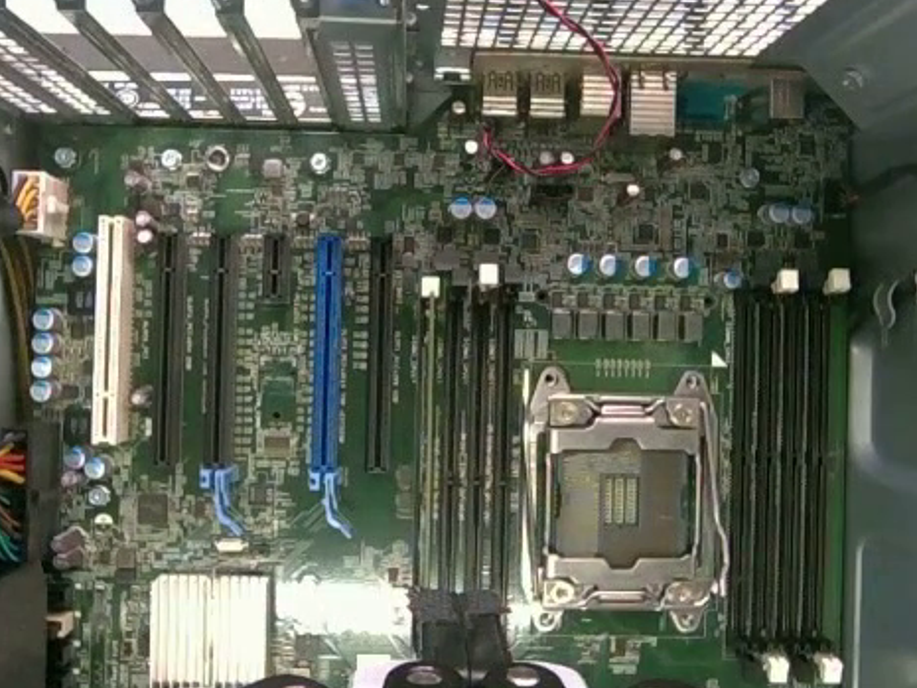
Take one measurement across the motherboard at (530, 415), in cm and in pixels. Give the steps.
Real span ~ 31.2 cm
Opposite edges: (62, 424), (843, 410)
Apparent span = sqrt((843 - 62)**2 + (424 - 410)**2) = 781 px
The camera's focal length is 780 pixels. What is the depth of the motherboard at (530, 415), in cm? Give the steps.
Depth = focal length * real span / apparent span = 780 * 31.2 / 781 = 31.2 cm
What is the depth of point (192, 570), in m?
0.307
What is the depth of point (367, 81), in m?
0.251
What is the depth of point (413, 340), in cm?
31.1
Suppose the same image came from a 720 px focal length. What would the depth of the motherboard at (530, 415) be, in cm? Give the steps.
Depth = focal length * real span / apparent span = 720 * 31.2 / 781 = 28.8 cm
